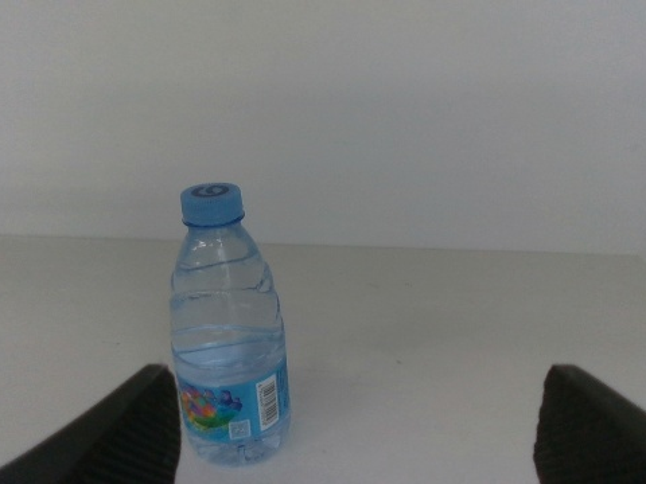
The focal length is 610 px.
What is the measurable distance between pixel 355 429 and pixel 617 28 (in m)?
0.42

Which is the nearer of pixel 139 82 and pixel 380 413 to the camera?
pixel 380 413

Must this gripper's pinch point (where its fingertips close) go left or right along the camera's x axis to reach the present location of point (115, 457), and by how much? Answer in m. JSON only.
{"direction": "left", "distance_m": 0.038}

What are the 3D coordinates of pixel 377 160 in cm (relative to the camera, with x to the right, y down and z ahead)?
(5.6, -8.3, 62.2)

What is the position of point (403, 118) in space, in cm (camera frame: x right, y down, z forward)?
(7.9, -12.2, 60.0)

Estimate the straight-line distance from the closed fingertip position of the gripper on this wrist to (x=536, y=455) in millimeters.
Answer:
36

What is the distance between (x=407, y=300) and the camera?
54.4cm

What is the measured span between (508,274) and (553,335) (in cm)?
11.0

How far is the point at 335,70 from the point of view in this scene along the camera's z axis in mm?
592

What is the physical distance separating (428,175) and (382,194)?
0.168ft

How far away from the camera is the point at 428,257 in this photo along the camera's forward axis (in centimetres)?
62.8

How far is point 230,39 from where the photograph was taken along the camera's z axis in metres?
0.60

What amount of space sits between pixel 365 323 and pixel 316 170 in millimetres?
196

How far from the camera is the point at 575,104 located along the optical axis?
22.45 inches

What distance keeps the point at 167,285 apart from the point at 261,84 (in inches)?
8.64

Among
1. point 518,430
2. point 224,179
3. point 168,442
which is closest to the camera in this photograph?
point 168,442

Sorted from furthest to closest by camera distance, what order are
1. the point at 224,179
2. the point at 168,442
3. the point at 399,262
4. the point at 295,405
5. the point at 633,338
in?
1. the point at 224,179
2. the point at 399,262
3. the point at 633,338
4. the point at 295,405
5. the point at 168,442

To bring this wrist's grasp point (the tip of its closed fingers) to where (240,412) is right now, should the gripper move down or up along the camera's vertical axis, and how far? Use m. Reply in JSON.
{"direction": "down", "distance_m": 0.063}

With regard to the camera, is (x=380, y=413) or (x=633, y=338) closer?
(x=380, y=413)

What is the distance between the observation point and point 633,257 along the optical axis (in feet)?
2.03

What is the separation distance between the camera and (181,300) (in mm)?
325

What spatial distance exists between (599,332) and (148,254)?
44.1 centimetres

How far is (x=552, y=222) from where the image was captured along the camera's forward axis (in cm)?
61.8

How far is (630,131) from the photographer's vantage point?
572 mm

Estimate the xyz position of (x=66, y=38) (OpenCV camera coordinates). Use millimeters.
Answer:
(-260, -207, 624)

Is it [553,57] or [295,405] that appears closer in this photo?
[295,405]

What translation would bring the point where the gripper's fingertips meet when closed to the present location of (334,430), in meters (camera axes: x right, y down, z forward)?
(0.000, 0.089, 0.269)
